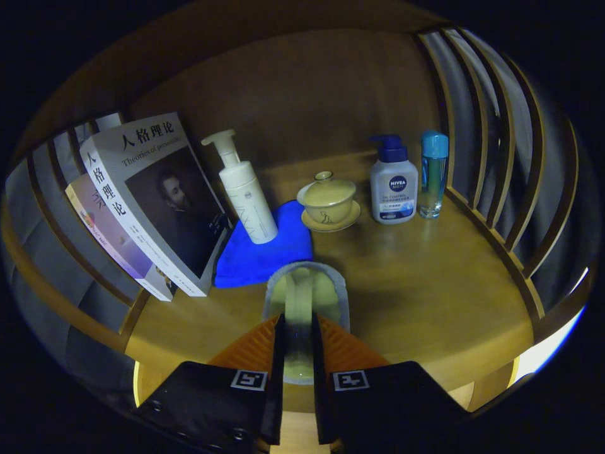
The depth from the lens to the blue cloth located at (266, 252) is 25 cm.
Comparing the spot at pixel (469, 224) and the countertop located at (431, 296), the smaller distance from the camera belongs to the countertop located at (431, 296).
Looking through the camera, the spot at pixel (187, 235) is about 23 cm away.
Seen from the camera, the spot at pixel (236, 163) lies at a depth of 23 cm.
